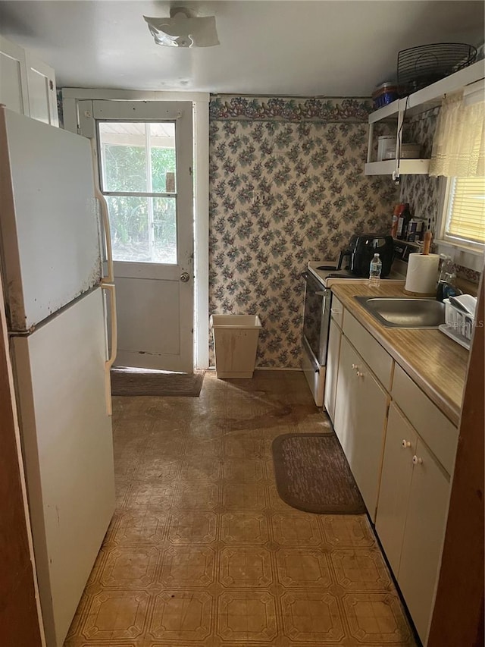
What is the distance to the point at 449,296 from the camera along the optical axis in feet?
6.90

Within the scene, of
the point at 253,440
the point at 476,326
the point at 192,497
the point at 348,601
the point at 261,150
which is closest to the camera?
the point at 476,326

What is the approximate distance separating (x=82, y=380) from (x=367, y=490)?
1346 mm

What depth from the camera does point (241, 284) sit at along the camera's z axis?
12.5 ft

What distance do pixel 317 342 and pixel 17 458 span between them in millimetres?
2369

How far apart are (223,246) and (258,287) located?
0.44m

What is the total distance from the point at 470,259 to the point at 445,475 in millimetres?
1407

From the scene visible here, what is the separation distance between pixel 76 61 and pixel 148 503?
2.48 m

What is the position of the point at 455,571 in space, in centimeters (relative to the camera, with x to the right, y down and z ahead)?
(49, 57, 106)

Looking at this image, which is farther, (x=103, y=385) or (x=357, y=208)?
(x=357, y=208)

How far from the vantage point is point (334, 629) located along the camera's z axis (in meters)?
1.63

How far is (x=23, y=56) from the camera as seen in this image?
176cm

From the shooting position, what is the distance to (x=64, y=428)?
1.47 metres

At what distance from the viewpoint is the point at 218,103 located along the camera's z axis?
343 cm

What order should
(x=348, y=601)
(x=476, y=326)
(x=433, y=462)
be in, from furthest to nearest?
(x=348, y=601), (x=433, y=462), (x=476, y=326)

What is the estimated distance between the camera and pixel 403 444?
1.64 metres

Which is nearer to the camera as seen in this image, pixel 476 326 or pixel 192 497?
pixel 476 326

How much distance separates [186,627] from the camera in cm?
162

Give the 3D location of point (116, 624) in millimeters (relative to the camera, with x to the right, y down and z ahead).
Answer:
(-448, 1067, 1628)

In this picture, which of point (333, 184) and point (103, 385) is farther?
point (333, 184)

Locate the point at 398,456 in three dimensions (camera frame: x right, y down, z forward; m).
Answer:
(0.58, 0.49, 1.69)

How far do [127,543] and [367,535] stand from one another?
107 centimetres

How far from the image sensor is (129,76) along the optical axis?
2.98 m
